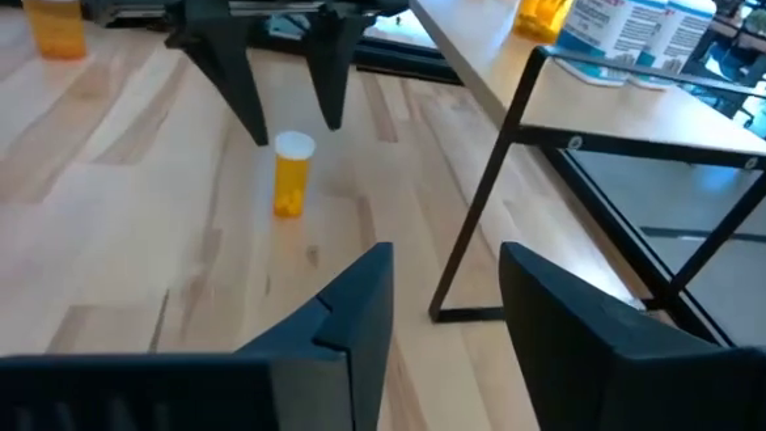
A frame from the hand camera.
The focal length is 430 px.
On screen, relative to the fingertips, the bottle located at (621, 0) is higher.
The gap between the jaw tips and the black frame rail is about 12.0 cm.
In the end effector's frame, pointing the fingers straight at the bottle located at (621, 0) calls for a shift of 10.9 cm right and 7.4 cm up.
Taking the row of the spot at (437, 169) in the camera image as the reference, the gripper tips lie below it.
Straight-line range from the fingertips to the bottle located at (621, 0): 22.1 cm.
